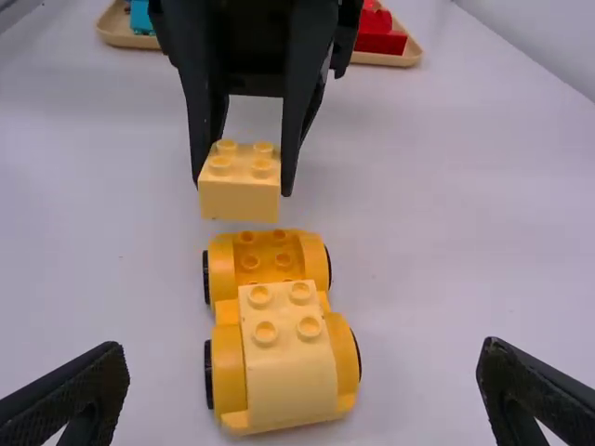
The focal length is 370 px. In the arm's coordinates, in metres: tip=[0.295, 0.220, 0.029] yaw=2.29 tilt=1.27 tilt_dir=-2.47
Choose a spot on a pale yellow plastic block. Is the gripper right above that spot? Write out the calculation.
Pale yellow plastic block: at (289, 371)
Spot straight below the gripper: (286, 415)
Offset right in the picture ≈ 0.001 m
Offset up in the picture ≈ 0.013 m
Picture right, in the arm's axes = (cos(yaw), sin(yaw)) = (cos(2.29), sin(2.29)) = (-0.659, 0.752)
Picture up, in the arm's axes = (-sin(yaw), cos(yaw)) = (-0.752, -0.659)
Move = offset right · picture right + offset up · picture up = 0.001 · (-0.659, 0.752) + 0.013 · (-0.752, -0.659) = (-0.010, -0.008) m
New position = tip + move = (0.295, 0.220) + (-0.010, -0.008) = (0.285, 0.212) m
Distance to move = √((-0.010)² + (-0.008)²) = 0.013 m
Lined up (within 0.02 m)? 0.013 < 0.02, so yes
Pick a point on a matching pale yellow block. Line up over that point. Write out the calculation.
Matching pale yellow block: at (239, 193)
Spot straight below the gripper: (286, 415)
Offset right in the picture ≈ -0.024 m
Offset up in the picture ≈ 0.069 m
Picture right, in the arm's axes = (cos(yaw), sin(yaw)) = (cos(2.29), sin(2.29)) = (-0.659, 0.752)
Picture up, in the arm's axes = (-sin(yaw), cos(yaw)) = (-0.752, -0.659)
Move = offset right · picture right + offset up · picture up = -0.024 · (-0.659, 0.752) + 0.069 · (-0.752, -0.659) = (-0.036, -0.064) m
New position = tip + move = (0.295, 0.220) + (-0.036, -0.064) = (0.259, 0.156) m
Distance to move = √((-0.036)² + (-0.064)²) = 0.073 m
Lined up already (within 0.02 m)? 0.073 ≥ 0.02, so no
